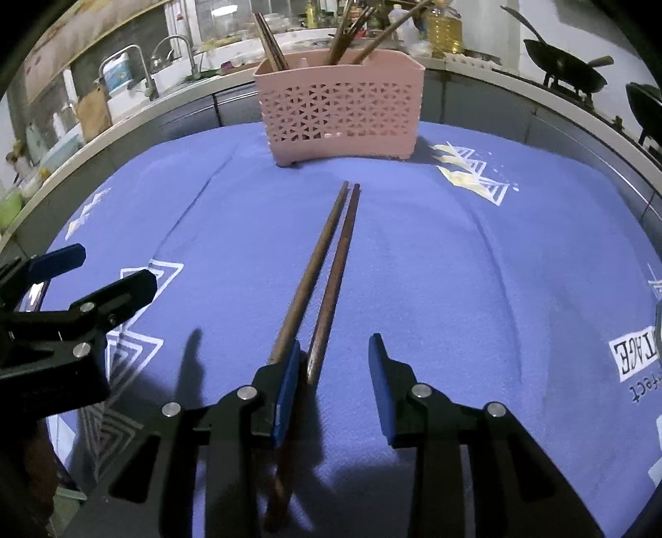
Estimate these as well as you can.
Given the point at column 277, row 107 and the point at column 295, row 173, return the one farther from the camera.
the point at column 295, row 173
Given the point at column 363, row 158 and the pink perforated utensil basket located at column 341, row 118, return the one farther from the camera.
the point at column 363, row 158
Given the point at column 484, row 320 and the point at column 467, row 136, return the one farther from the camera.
the point at column 467, row 136
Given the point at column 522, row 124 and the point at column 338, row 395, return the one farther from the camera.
the point at column 522, row 124
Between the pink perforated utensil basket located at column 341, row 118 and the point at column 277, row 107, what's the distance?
2.4 inches
